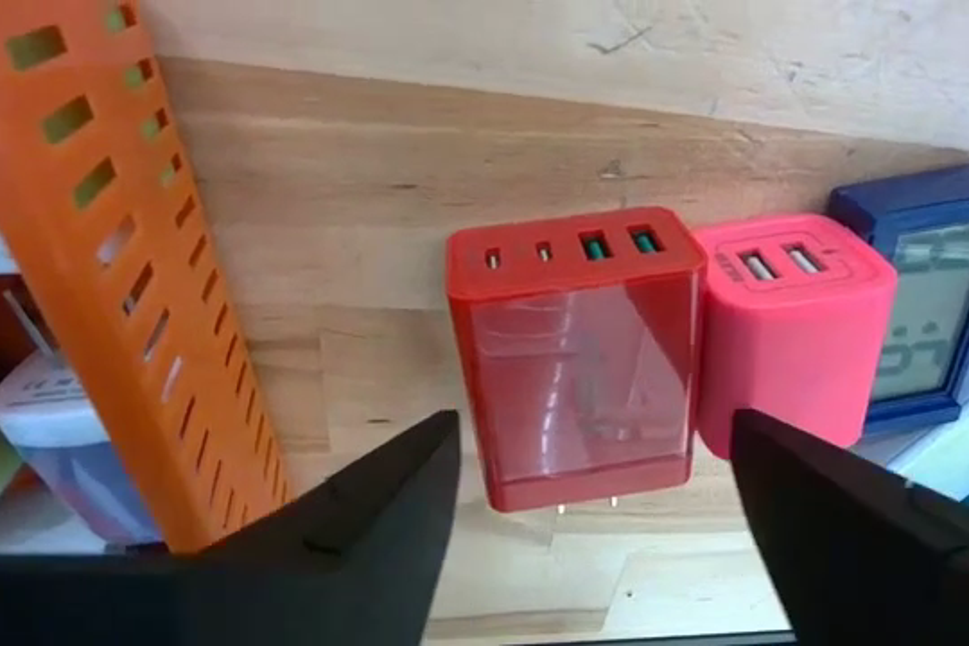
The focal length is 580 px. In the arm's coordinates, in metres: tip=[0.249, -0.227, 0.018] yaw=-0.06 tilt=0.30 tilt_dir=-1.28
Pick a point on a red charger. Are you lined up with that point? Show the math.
Red charger: at (575, 366)
Going straight down, the gripper lands at: (598, 420)
Gap right in the picture ≈ -0.005 m
Gap up in the picture ≈ 0.013 m
Picture right, in the arm's axes = (cos(yaw), sin(yaw)) = (cos(-0.06), sin(-0.06)) = (0.998, -0.060)
Picture up, in the arm's axes = (-sin(yaw), cos(yaw)) = (0.060, 0.998)
Move = gap right × picture right + gap up × picture up = -0.005 × (0.998, -0.060) + 0.013 × (0.060, 0.998) = (-0.004, 0.013) m
Target = tip + move = (0.249, -0.227) + (-0.004, 0.013) = (0.245, -0.214) m
Distance to move = √((-0.004)² + 0.013²) = 0.014 m
Lined up (within 0.02 m)? 0.014 < 0.02, so yes
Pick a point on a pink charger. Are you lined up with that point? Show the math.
Pink charger: at (794, 350)
Going straight down, the gripper lands at: (598, 420)
Gap right in the picture ≈ 0.033 m
Gap up in the picture ≈ 0.018 m
Picture right, in the arm's axes = (cos(yaw), sin(yaw)) = (cos(-0.06), sin(-0.06)) = (0.998, -0.060)
Picture up, in the arm's axes = (-sin(yaw), cos(yaw)) = (0.060, 0.998)
Move = gap right × picture right + gap up × picture up = 0.033 × (0.998, -0.060) + 0.018 × (0.060, 0.998) = (0.034, 0.016) m
Target = tip + move = (0.249, -0.227) + (0.034, 0.016) = (0.283, -0.211) m
Distance to move = √(0.034² + 0.016²) = 0.038 m
Lined up (within 0.02 m)? 0.038 ≥ 0.02, so no
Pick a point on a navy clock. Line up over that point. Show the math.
Navy clock: at (939, 286)
Going straight down, the gripper lands at: (598, 420)
Gap right in the picture ≈ 0.074 m
Gap up in the picture ≈ 0.016 m
Picture right, in the arm's axes = (cos(yaw), sin(yaw)) = (cos(-0.06), sin(-0.06)) = (0.998, -0.060)
Picture up, in the arm's axes = (-sin(yaw), cos(yaw)) = (0.060, 0.998)
Move = gap right × picture right + gap up × picture up = 0.074 × (0.998, -0.060) + 0.016 × (0.060, 0.998) = (0.075, 0.012) m
Target = tip + move = (0.249, -0.227) + (0.075, 0.012) = (0.324, -0.215) m
Distance to move = √(0.075² + 0.012²) = 0.076 m
Lined up to begin with (within 0.02 m)? 0.076 ≥ 0.02, so no
